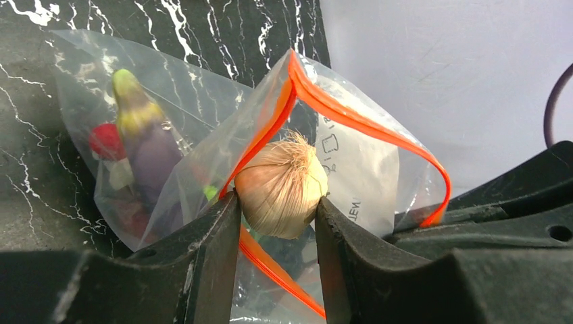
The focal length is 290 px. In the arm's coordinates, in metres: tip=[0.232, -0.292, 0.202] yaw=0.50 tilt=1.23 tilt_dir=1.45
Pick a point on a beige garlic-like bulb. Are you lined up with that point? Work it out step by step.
Beige garlic-like bulb: at (280, 192)
Where the gripper would land if it went straight down: (97, 187)
Gap right in the image ≈ -0.020 m (measured in the arm's xy plane; from this camera angle, the point appears right of the landing spot)
Gap up in the image ≈ 0.007 m
Image right, in the arm's axes = (cos(yaw), sin(yaw)) = (cos(0.50), sin(0.50)) = (0.878, 0.479)
Image up, in the arm's axes = (-sin(yaw), cos(yaw)) = (-0.479, 0.878)
Move = gap right · image right + gap up · image up = -0.020 · (0.878, 0.479) + 0.007 · (-0.479, 0.878) = (-0.021, -0.003) m
Target = tip + move = (0.232, -0.292) + (-0.021, -0.003) = (0.211, -0.295) m
Length of the move = √((-0.021)² + (-0.003)²) = 0.021 m
Lined up (within 0.02 m)? 0.021 ≥ 0.02, so no
